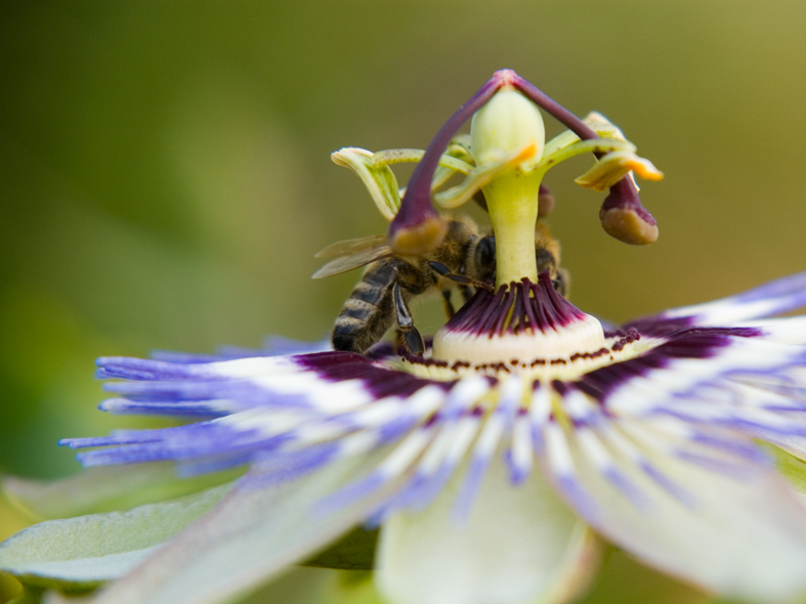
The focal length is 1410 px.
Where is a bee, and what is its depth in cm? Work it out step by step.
Location: (418, 279)
Edge pixels: (338, 314), (557, 243)
Size in pixels = √((557 - 338)² + (314 - 243)²) = 230 px
Real size ≈ 1.4 cm
Distance from the camera = focal length · real size / size in pixels = 1410 · 1.4 / 230 = 8.6 cm
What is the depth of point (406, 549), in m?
0.059
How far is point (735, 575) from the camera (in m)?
0.054
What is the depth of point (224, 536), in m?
0.061
